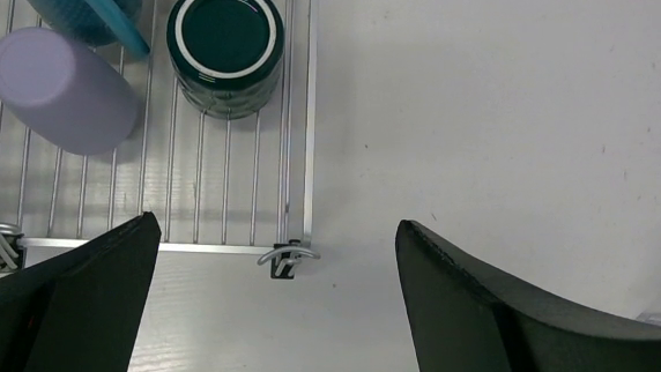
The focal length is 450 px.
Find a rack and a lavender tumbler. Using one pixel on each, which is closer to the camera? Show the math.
Rack: pixel (228, 185), depth ≈ 43.0 cm
Lavender tumbler: pixel (56, 84), depth ≈ 27.4 cm
Comparison: 27.4 < 43.0
Answer: lavender tumbler
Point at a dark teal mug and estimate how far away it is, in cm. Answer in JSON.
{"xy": [224, 27], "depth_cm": 31.4}
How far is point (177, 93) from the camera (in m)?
0.434
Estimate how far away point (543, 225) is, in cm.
46.9
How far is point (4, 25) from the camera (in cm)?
41.9
